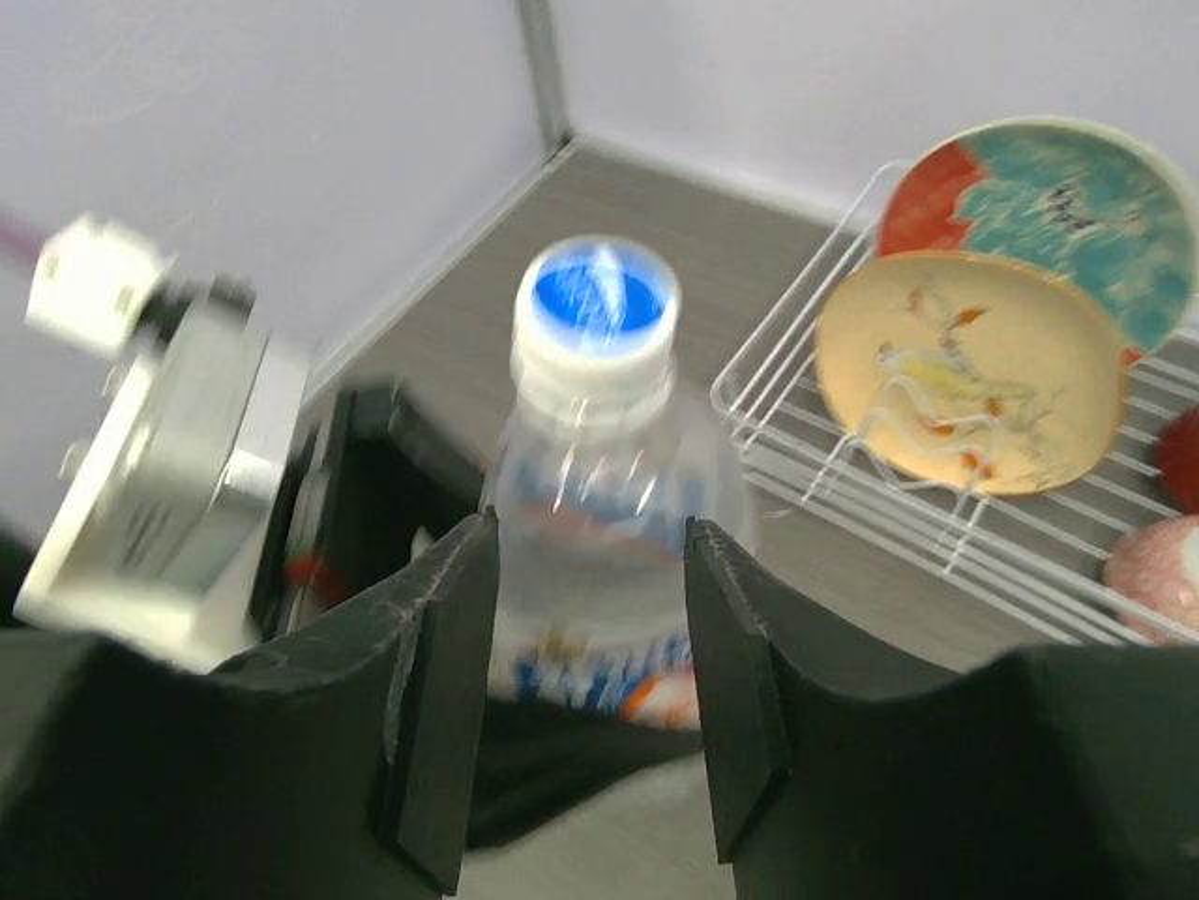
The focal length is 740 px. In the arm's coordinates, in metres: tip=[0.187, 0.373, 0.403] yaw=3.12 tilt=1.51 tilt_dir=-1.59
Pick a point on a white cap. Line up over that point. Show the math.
White cap: pixel (596, 299)
Going straight down, the gripper lands at: (597, 563)
Offset right in the picture ≈ 0.009 m
Offset up in the picture ≈ 0.020 m
Picture right, in the arm's axes = (cos(yaw), sin(yaw)) = (cos(3.12), sin(3.12)) = (-1.000, 0.022)
Picture up, in the arm's axes = (-sin(yaw), cos(yaw)) = (-0.022, -1.000)
Move = offset right × picture right + offset up × picture up = 0.009 × (-1.000, 0.022) + 0.020 × (-0.022, -1.000) = (-0.009, -0.020) m
Target = tip + move = (0.187, 0.373) + (-0.009, -0.020) = (0.178, 0.353) m
Length of the move = √((-0.009)² + (-0.020)²) = 0.022 m
Lined up before the move (within 0.02 m)? 0.022 ≥ 0.02, so no
